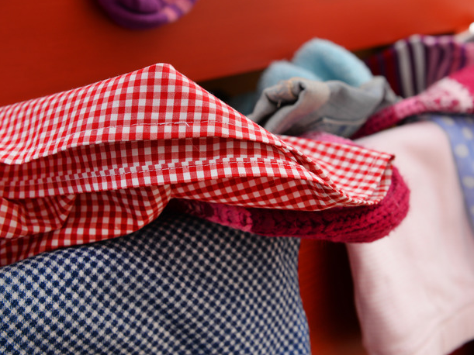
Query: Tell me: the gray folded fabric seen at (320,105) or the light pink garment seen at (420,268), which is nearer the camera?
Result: gray folded fabric
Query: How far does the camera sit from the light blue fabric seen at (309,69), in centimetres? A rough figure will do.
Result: 43
